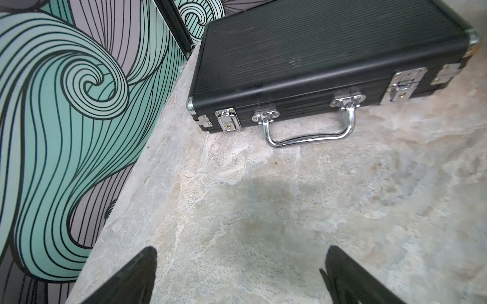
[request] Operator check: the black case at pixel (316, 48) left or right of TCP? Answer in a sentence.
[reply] With respect to the fingers, the black case at pixel (316, 48) is located on the right.
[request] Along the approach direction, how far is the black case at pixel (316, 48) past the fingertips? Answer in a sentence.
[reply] The along-axis distance from the fingertips to the black case at pixel (316, 48) works out to 17 centimetres.
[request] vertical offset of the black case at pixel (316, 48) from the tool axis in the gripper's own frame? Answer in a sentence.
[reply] In the gripper's own frame, the vertical correction needed to align with the black case at pixel (316, 48) is 10 centimetres up.
